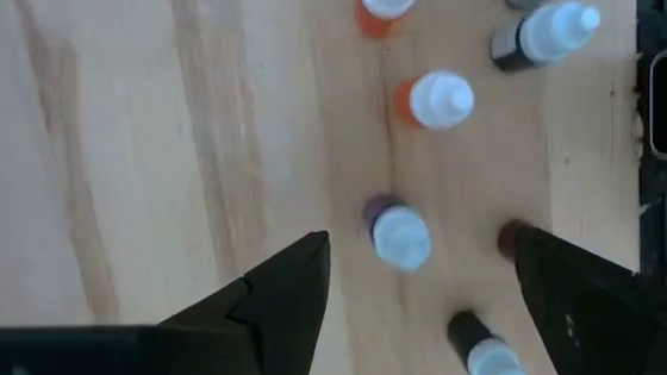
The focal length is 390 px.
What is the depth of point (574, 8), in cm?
11.2
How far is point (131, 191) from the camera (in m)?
0.139
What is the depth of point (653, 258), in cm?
18.0
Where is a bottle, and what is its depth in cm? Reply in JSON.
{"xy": [533, 43], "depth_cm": 12.5}
